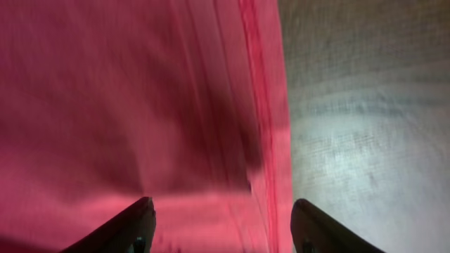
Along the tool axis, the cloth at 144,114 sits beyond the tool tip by 0.022 m.
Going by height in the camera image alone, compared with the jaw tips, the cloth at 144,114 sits higher.
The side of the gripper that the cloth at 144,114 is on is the left.
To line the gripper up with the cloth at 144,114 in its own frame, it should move 0.035 m to the left and 0.033 m up.
